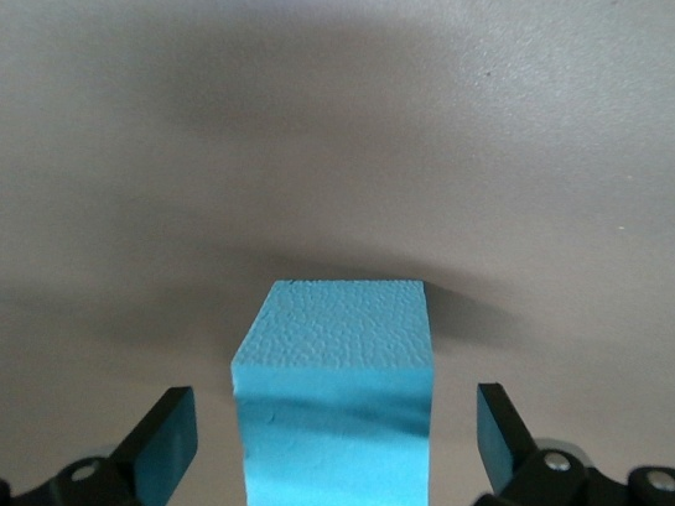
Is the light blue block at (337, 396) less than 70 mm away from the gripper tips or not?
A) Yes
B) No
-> A) Yes
